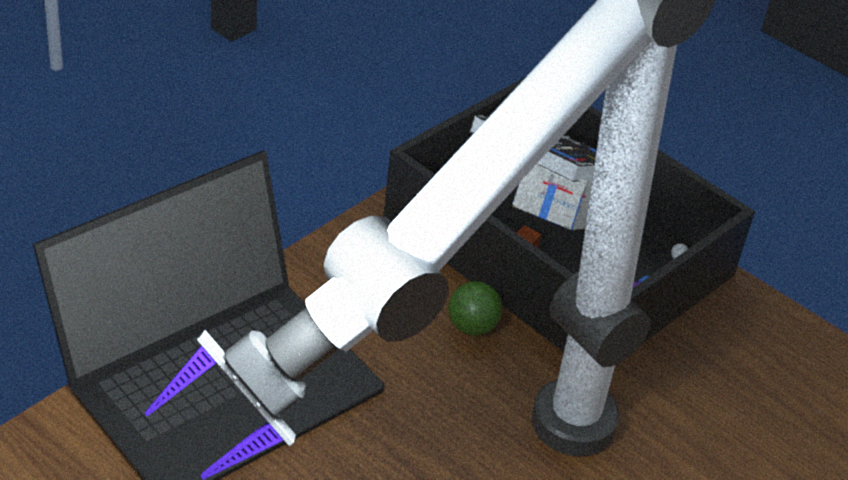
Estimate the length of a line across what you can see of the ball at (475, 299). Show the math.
True size ≈ 6.8 cm
Opposite edges: (475, 281), (475, 334)
Apparent size = 334 - 281 = 53 px
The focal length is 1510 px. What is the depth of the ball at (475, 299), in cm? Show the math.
Distance from the camera = focal length * true size / apparent size = 1510 * 6.8 / 53 = 193.7 cm
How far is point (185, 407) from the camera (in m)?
1.822
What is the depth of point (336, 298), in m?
1.359
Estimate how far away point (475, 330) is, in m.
1.942
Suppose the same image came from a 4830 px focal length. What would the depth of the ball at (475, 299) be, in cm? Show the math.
Distance from the camera = focal length * true size / apparent size = 4830 * 6.8 / 53 = 619.7 cm
